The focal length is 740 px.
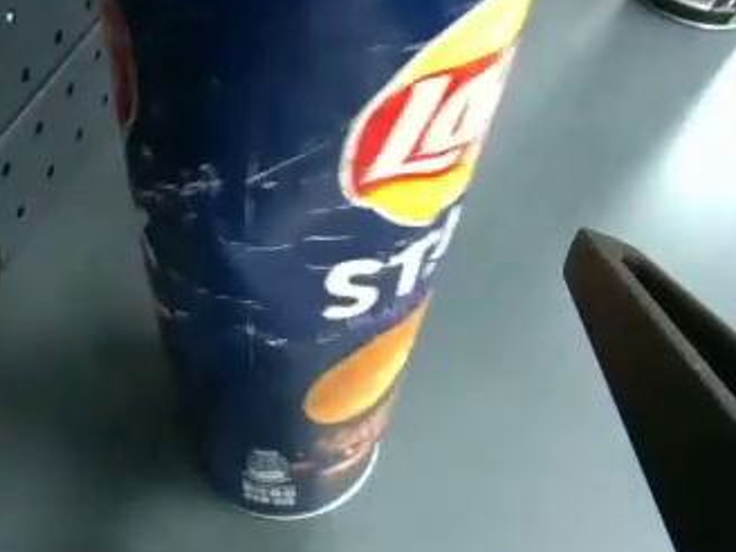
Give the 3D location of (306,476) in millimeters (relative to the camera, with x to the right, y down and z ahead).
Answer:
(-18, 58, 212)

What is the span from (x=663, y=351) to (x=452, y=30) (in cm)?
5.3

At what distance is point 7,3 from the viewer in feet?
0.823

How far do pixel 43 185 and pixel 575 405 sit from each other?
0.229m

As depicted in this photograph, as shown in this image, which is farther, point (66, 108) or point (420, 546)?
point (66, 108)

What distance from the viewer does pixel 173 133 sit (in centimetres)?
11.4

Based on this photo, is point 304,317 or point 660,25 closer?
point 304,317

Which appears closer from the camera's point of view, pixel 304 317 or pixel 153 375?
pixel 304 317

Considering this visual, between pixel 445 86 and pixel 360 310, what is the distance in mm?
53

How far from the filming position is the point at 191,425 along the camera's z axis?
0.678 feet

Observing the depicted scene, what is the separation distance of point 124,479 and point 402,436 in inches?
3.79

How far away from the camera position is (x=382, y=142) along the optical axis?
115mm

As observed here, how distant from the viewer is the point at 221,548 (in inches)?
8.95

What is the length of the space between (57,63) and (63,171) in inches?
1.89

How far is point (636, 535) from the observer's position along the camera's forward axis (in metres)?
0.249

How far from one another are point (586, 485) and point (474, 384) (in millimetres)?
48

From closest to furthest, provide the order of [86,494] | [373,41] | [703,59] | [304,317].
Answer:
[373,41] < [304,317] < [86,494] < [703,59]

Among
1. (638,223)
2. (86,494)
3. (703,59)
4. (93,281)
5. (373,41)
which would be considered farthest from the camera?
(703,59)

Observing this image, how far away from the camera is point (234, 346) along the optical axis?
157mm

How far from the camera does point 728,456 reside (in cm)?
9.7

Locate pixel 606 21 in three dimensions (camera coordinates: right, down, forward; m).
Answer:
(0.128, -0.140, 0.440)

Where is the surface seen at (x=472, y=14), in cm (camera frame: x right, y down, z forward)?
(1.3, -3.5, 10.4)

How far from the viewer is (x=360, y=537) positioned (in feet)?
0.774
